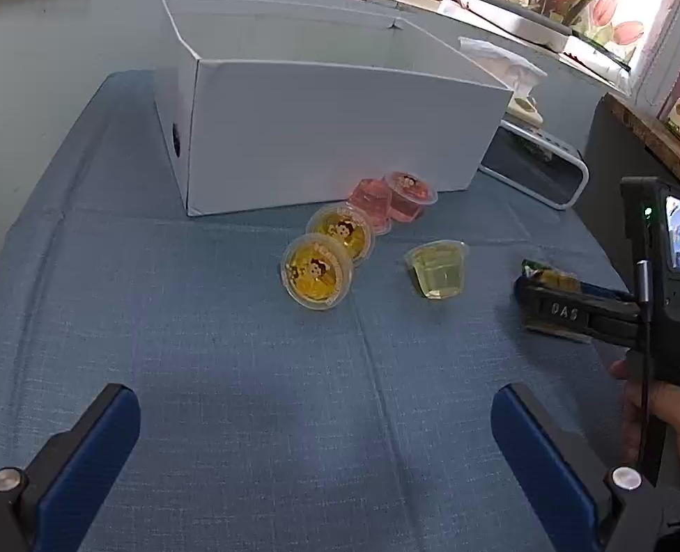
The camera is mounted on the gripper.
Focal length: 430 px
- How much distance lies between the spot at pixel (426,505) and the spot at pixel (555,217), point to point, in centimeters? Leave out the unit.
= 37.9
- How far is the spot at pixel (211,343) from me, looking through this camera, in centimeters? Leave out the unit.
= 23.5
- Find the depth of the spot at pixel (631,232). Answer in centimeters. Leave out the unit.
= 21.7
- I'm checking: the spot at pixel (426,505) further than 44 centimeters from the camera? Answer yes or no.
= No
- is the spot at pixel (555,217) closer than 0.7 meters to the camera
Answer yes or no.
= Yes
